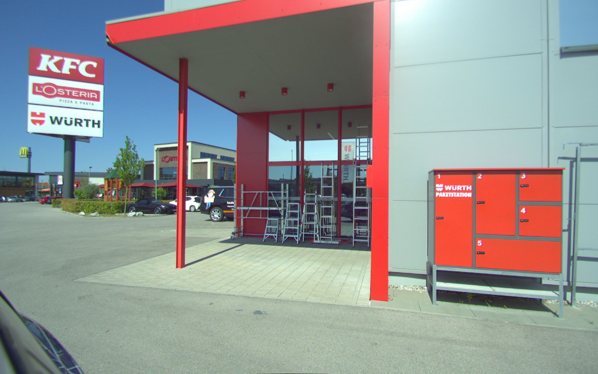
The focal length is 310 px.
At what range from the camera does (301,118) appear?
9.61 m

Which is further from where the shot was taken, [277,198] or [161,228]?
[161,228]

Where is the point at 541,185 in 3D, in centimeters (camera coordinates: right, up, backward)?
(286, 0, -359)

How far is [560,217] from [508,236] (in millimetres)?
567

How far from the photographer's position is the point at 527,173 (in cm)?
365

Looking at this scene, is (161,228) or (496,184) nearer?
(496,184)

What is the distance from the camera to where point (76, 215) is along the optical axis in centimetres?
2402

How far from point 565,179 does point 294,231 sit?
23.0 ft

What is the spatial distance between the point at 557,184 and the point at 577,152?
3.20ft

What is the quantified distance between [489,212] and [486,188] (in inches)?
11.5

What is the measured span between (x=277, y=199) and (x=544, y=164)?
700 centimetres

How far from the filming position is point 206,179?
45.6m

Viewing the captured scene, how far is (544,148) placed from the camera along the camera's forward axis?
13.6 ft

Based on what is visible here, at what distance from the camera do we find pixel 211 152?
167ft

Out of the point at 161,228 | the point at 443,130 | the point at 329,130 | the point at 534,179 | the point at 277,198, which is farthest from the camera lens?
the point at 161,228

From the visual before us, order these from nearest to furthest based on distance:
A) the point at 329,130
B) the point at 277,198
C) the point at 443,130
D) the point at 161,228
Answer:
the point at 443,130 < the point at 277,198 < the point at 329,130 < the point at 161,228

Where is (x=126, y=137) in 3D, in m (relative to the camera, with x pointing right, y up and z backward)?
(-12.84, 3.58, -23.79)

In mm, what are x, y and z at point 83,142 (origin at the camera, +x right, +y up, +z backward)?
(-30666, 6111, -45182)

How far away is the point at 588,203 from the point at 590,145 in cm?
72

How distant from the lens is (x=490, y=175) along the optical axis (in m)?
3.77

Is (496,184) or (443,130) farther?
(443,130)

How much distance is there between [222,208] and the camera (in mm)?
17638

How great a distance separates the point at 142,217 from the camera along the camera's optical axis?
22.2m
